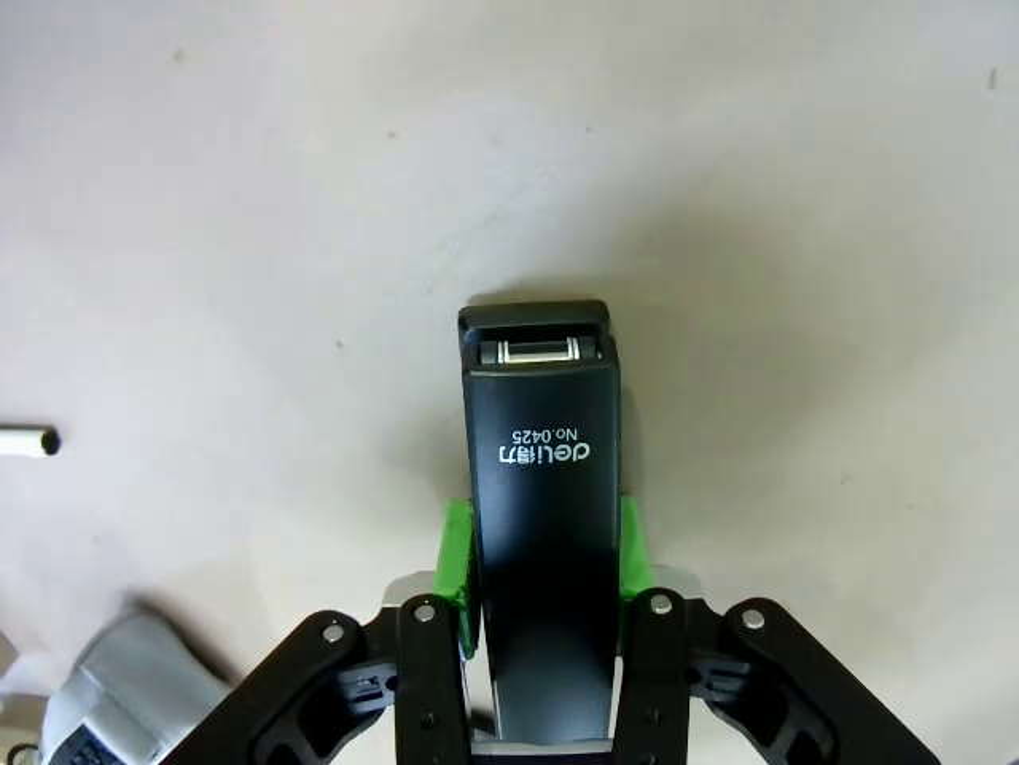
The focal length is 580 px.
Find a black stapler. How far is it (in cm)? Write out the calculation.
Pixel: (542, 510)
Edge pixels: (474, 527), (621, 517)
Span in pixels = √((621 - 474)² + (527 - 517)²) = 147 px
True span ≈ 2.8 cm
Distance = focal length · true span / span in pixels = 580 · 2.8 / 147 = 11.0 cm
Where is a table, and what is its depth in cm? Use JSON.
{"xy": [241, 190], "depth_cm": 12.5}
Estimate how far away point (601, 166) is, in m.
0.113
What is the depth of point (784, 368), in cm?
12.7
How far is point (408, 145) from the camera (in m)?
0.116
